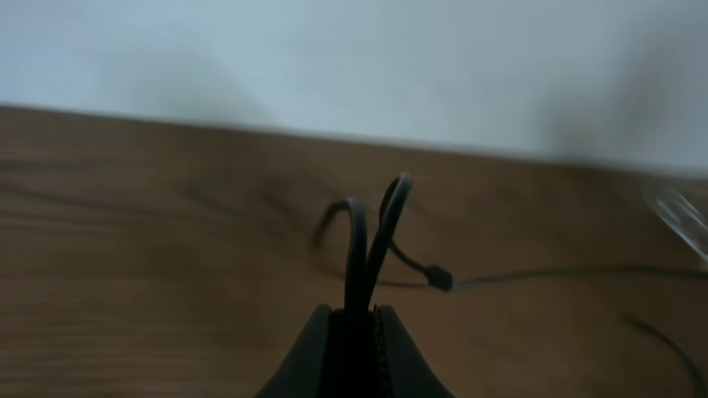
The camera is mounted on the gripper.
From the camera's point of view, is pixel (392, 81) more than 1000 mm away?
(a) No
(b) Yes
(a)
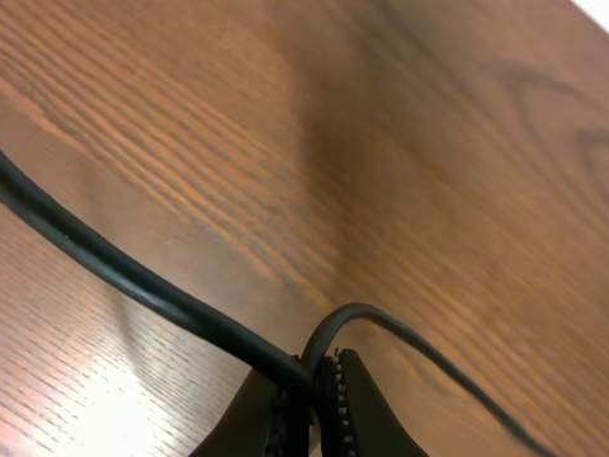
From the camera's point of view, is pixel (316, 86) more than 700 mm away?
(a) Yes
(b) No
(b)
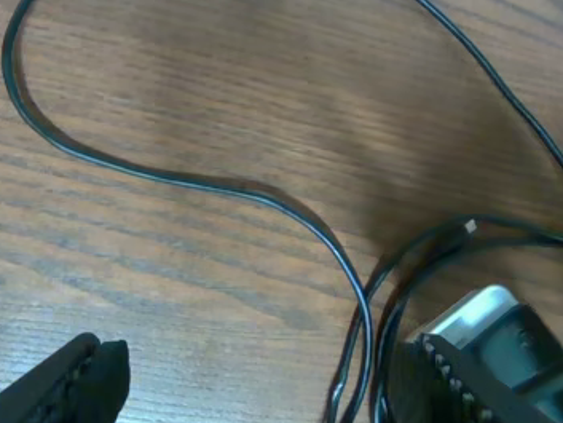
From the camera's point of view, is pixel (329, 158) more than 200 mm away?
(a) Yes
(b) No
(a)
